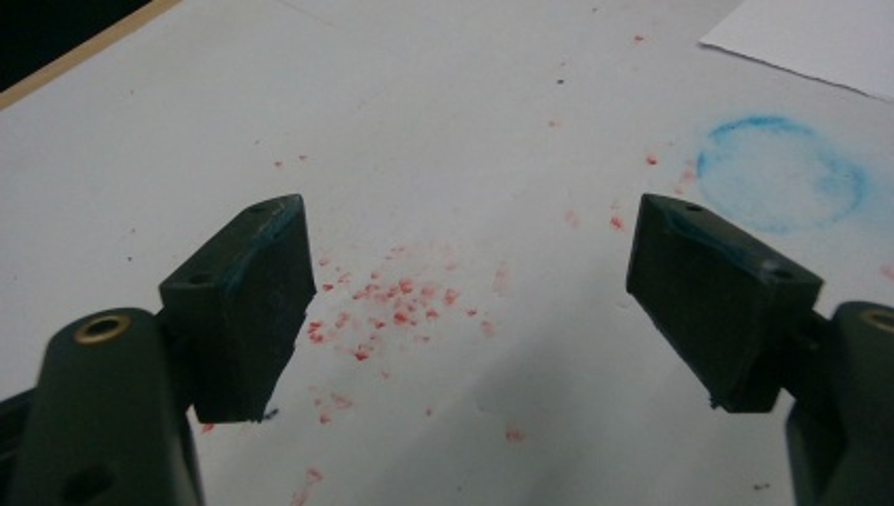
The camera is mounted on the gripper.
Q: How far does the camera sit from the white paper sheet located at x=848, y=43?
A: Depth: 6.6 inches.
